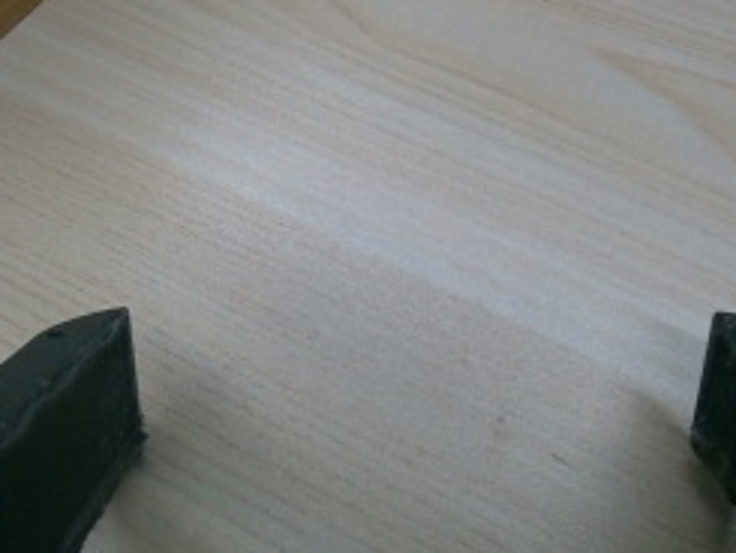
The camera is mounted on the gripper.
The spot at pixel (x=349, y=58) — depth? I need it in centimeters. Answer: 14.2
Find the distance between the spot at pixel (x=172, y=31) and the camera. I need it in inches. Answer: 5.8
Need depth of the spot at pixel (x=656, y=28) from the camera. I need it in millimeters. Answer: 148
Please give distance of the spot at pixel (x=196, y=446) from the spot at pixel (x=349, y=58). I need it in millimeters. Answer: 88
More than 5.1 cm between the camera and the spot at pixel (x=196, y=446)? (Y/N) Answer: Y
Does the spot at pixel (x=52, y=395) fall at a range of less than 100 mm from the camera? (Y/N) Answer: Y
